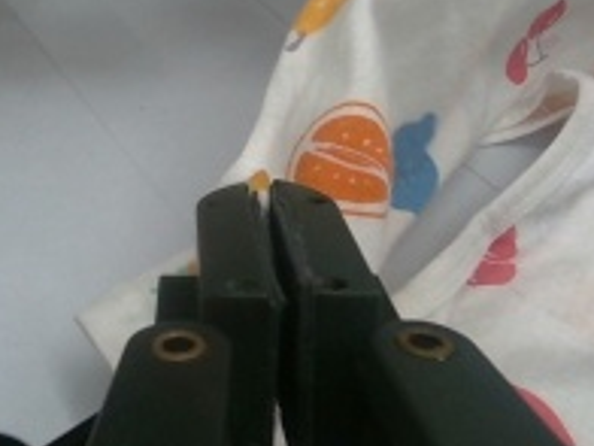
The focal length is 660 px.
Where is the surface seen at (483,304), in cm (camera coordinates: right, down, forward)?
(5.3, 2.4, 20.3)

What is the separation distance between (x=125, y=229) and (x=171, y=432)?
159 millimetres

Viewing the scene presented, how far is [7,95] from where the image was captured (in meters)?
0.242

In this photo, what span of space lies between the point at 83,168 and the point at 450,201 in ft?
0.409

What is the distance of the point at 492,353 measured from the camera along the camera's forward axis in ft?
0.633

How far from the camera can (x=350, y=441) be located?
0.080 m

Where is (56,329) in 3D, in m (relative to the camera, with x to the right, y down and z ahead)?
(-0.070, 0.031, 0.186)

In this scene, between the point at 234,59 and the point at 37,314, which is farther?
the point at 234,59

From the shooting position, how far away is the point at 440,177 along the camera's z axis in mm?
211

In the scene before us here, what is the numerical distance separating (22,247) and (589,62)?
0.203 meters

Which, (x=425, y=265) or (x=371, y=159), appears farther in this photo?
(x=425, y=265)

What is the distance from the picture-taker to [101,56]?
0.850ft

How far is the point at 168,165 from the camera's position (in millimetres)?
227

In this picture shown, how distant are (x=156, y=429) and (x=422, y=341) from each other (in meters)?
0.032

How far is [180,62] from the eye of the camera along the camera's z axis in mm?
260

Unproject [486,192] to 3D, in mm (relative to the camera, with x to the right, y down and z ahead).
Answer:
(61, -10, 229)

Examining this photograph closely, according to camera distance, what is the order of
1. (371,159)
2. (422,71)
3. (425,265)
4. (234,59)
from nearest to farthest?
(371,159), (422,71), (425,265), (234,59)

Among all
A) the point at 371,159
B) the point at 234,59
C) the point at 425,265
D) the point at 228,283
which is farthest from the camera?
the point at 234,59

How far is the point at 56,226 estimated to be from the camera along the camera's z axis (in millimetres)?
208

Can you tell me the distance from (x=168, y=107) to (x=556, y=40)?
13.5 centimetres

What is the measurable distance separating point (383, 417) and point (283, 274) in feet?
0.083

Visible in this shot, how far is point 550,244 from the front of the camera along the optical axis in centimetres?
21.8
